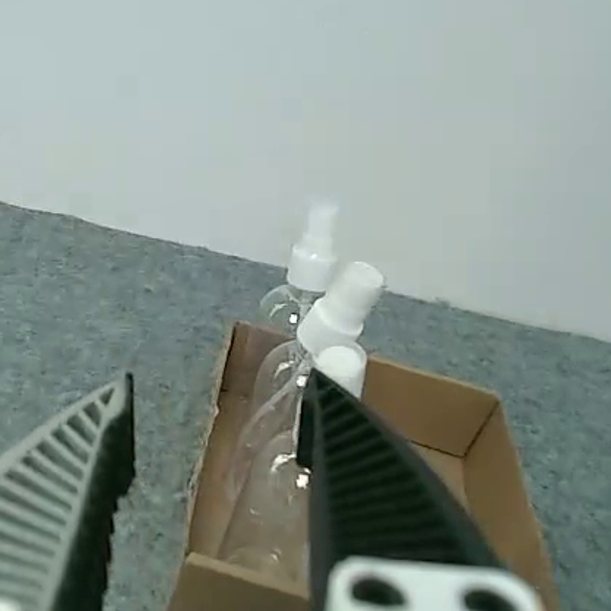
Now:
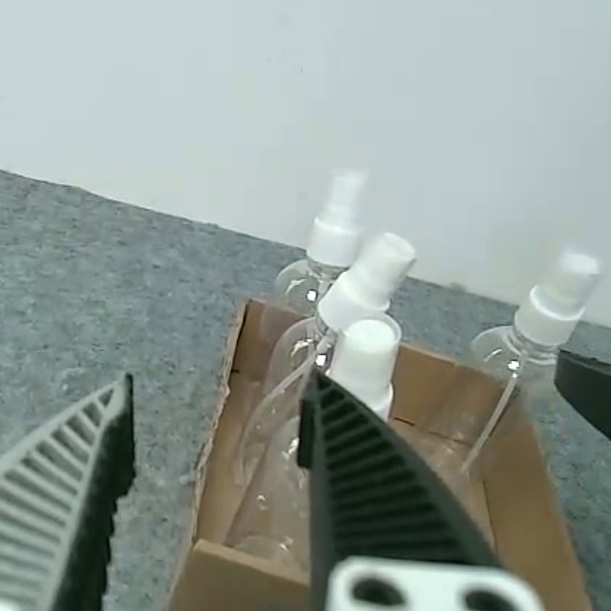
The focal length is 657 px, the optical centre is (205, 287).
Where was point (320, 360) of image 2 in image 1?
[301, 381]
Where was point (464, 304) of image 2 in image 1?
[447, 319]
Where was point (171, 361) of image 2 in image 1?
[164, 382]
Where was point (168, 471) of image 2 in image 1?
[163, 488]
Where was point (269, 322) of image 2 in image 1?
[255, 343]
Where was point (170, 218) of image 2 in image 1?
[161, 243]
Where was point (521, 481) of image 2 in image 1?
[499, 489]
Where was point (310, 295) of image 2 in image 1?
[292, 319]
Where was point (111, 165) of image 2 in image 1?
[104, 194]
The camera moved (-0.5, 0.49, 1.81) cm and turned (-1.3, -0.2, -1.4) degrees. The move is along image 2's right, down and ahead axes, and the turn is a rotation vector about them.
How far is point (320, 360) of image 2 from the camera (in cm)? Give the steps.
Match in image 1: (301, 381)
Lens distortion: small
Without the rotation = (301, 381) rotated by (1.3, 0.2, 1.4) degrees = (301, 368)
Parallax in x = 301 - 320 = -19 px
Pixels from centre = 301 - 205 = 96 px
Depth = (focal length · move right - pixels from centre · move ahead) / parallax = (657 · (-0.5) - 96 · 1.81) / (-19) = (-328.5 - 173.76) / (-19) = -502.26 / (-19) = 26.4 cm
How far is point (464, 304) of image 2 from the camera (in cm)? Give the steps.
Match in image 1: (447, 319)
Lens distortion: small
Without the rotation = (447, 319) rotated by (1.3, 0.2, 1.4) degrees = (449, 310)
Parallax in x = 449 - 464 = -15 px
Pixels from centre = 449 - 205 = 244 px
Depth = (focal length · move right - pixels from centre · move ahead) / parallax = (657 · (-0.5) - 244 · 1.81) / (-15) = (-328.5 - 441.64) / (-15) = -770.14 / (-15) = 51.3 cm
